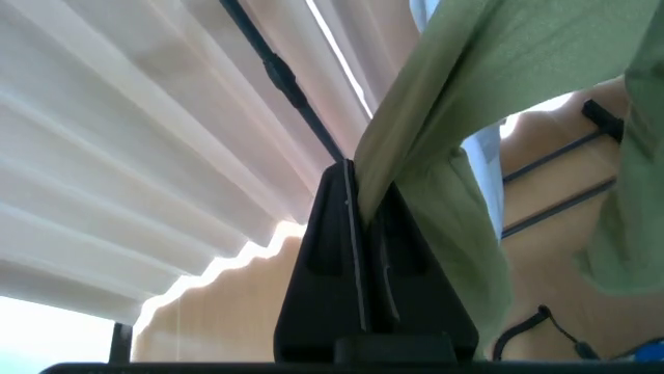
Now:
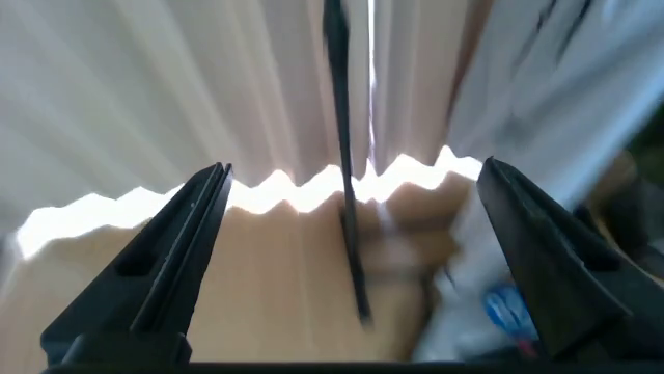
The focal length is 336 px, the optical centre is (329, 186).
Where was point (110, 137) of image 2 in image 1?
[175, 221]
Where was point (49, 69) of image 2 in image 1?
[117, 185]
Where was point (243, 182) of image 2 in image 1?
[291, 219]
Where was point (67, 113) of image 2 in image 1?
[140, 214]
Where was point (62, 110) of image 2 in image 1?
[136, 213]
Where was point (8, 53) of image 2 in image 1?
[90, 185]
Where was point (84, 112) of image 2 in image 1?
[150, 209]
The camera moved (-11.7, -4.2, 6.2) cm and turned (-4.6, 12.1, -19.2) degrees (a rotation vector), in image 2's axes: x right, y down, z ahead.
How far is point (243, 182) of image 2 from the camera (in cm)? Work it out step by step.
In image 1: (291, 219)
Lens distortion: small
Without the rotation = (291, 219) rotated by (4.6, -12.1, 19.2) degrees = (213, 166)
Parallax in x = 213 - 243 = -30 px
Pixels from centre = 213 - 329 = -116 px
Depth = (focal length * move right - pixels from centre * move ahead) / parallax = (336 * (-11.7) - (-116) * 6.2) / (-30) = (-3931.2 - (-719.2)) / (-30) = -3212 / (-30) = 107.1 cm
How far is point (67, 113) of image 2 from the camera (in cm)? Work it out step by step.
In image 1: (140, 214)
Lens distortion: small
Without the rotation = (140, 214) rotated by (4.6, -12.1, 19.2) degrees = (39, 102)
Parallax in x = 39 - 67 = -28 px
Pixels from centre = 39 - 329 = -290 px
Depth = (focal length * move right - pixels from centre * move ahead) / parallax = (336 * (-11.7) - (-290) * 6.2) / (-28) = (-3931.2 - (-1798)) / (-28) = -2133.2 / (-28) = 76.2 cm
